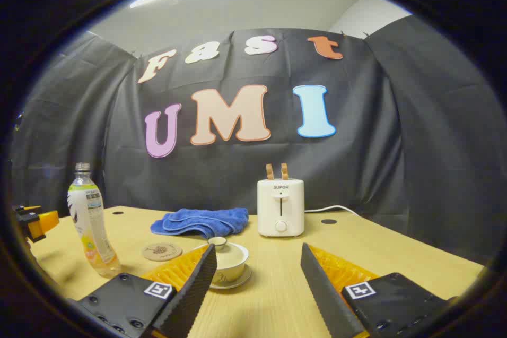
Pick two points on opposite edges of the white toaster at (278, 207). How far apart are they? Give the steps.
Physical size: about 13.2 cm
Endpoints: (257, 207), (304, 207)
Size in the image = 304 - 257 = 47 px
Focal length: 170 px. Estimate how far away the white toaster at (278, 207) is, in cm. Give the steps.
Distance = focal length * physical size / size in the image = 170 * 13.2 / 47 = 47.7 cm
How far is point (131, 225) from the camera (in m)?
0.480
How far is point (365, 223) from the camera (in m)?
0.529
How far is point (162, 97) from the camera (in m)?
0.832
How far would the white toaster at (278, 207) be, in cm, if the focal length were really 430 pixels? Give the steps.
Distance = focal length * physical size / size in the image = 430 * 13.2 / 47 = 120.8 cm
